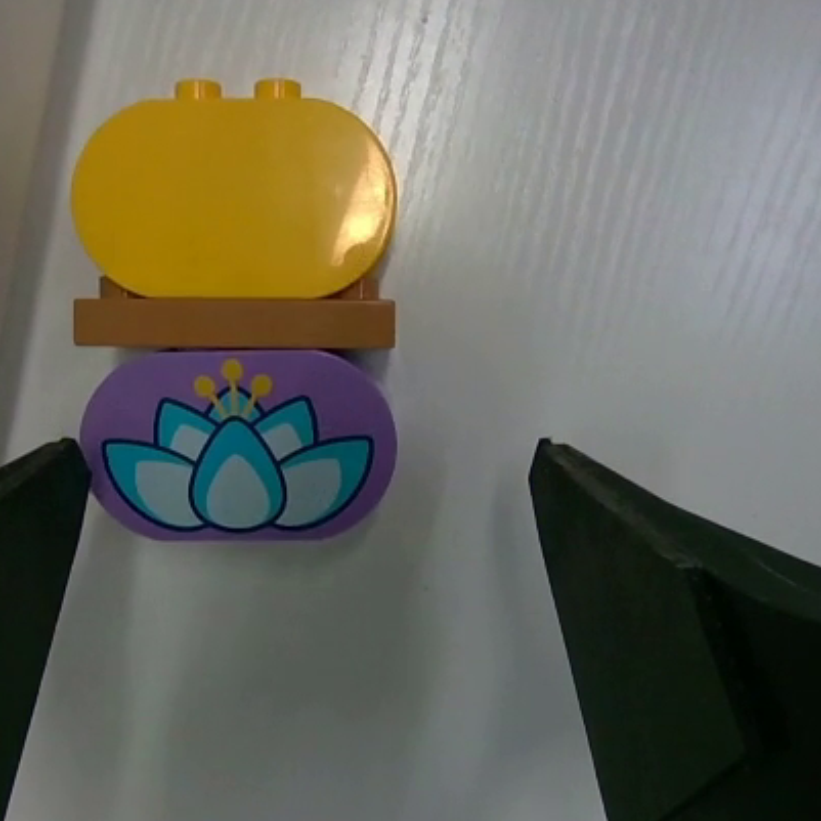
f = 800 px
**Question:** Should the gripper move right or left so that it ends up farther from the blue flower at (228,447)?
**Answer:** Right

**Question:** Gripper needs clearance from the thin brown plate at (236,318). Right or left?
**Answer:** Right

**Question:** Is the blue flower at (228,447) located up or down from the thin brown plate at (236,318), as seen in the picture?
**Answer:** Down

